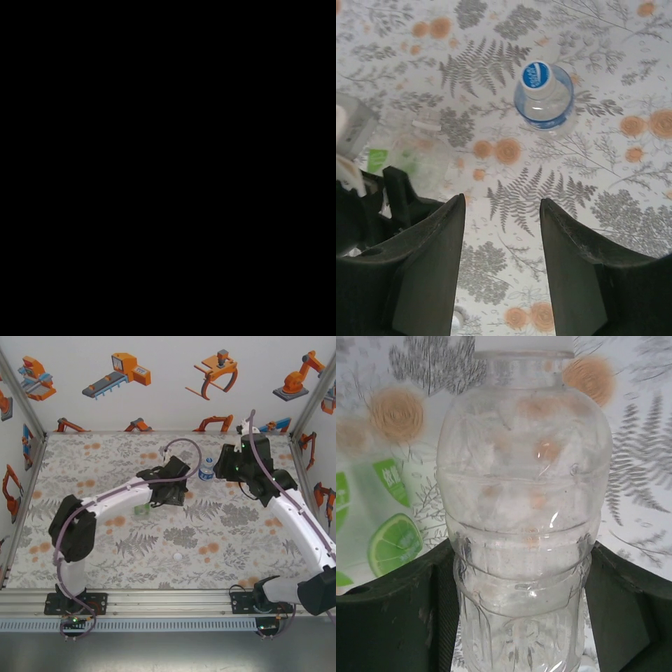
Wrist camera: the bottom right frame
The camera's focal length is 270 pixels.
Between the spot at x=596, y=588 and the spot at x=384, y=494, the one closer to the camera is the spot at x=596, y=588.
The camera sees the green-labelled bottle near x=362, y=525 at a depth of 6.9 inches.
From the viewpoint of this photo, the spot at x=352, y=424 is 8.5 inches away.
